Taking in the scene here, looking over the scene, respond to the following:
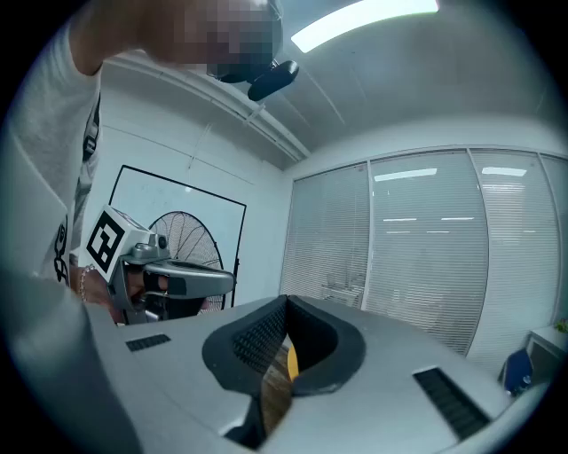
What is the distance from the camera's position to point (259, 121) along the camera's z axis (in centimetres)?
144.3

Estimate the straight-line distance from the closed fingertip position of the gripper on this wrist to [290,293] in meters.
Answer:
1.717

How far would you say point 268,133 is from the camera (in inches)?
61.33

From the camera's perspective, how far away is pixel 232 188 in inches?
63.18

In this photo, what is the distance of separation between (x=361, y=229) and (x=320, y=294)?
83.1 cm

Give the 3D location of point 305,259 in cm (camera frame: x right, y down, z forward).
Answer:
(24.9, 39.4, 159.5)

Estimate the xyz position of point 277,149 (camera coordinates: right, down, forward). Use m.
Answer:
(-0.139, -1.364, 2.157)

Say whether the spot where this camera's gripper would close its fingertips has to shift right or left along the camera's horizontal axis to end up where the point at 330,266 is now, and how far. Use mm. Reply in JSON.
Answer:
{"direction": "right", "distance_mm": 496}

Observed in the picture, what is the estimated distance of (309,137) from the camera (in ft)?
6.497

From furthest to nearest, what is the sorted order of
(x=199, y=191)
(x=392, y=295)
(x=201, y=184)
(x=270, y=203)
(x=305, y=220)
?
1. (x=270, y=203)
2. (x=305, y=220)
3. (x=201, y=184)
4. (x=199, y=191)
5. (x=392, y=295)

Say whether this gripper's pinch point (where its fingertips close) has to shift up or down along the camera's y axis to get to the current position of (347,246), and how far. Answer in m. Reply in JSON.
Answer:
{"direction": "down", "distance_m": 0.144}

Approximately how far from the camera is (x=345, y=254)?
1300 mm

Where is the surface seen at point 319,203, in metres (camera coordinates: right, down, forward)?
(0.431, -0.293, 1.624)

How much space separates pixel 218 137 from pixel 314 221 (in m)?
1.685

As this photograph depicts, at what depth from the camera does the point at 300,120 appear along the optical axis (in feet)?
6.009

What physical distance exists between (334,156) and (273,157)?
0.996m

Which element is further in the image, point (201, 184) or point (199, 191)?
point (201, 184)

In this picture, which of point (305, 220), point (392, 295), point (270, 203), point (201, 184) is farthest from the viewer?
point (270, 203)

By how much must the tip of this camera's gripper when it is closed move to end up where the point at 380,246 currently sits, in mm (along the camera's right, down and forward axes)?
(898, 126, 994)

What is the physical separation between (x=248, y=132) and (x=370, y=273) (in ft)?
8.041

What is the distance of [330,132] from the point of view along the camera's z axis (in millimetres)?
1723

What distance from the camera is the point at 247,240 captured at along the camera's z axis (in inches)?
66.68

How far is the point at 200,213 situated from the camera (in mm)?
1153

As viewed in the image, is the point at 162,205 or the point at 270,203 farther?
the point at 270,203

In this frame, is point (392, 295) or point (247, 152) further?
point (247, 152)

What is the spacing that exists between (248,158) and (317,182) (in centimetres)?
103.5

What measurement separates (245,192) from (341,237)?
1314 millimetres
